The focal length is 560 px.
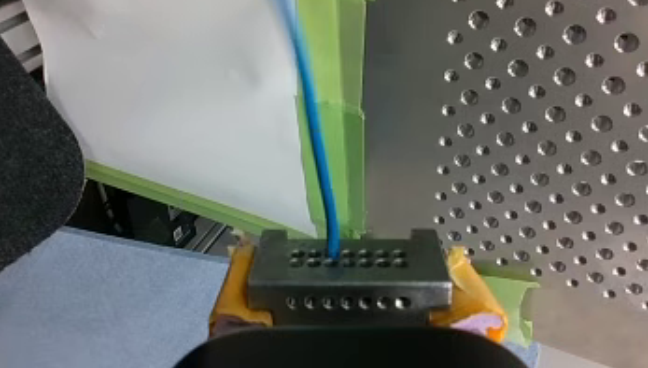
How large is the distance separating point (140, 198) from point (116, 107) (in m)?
0.458

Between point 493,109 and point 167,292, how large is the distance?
0.319 meters

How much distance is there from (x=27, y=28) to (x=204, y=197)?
210 mm

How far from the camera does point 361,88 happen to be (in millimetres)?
303

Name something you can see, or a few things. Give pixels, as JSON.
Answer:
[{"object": "blue cable", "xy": [312, 137]}]

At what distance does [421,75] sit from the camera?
0.919 feet

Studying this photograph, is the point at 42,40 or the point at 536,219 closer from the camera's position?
the point at 536,219

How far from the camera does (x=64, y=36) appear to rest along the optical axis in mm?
432

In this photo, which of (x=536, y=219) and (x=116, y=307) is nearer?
(x=536, y=219)

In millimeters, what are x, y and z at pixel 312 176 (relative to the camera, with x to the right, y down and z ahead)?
(-7, -5, 370)

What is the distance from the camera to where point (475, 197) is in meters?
0.315

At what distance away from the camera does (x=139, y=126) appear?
43.8cm

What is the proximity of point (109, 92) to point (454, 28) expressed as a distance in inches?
11.27

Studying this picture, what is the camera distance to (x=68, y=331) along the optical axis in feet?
1.816

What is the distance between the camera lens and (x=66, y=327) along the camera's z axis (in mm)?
551

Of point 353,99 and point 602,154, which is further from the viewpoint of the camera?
point 353,99

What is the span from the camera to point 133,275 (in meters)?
0.473

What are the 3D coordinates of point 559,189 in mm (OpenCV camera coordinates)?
(120, 3, 285)
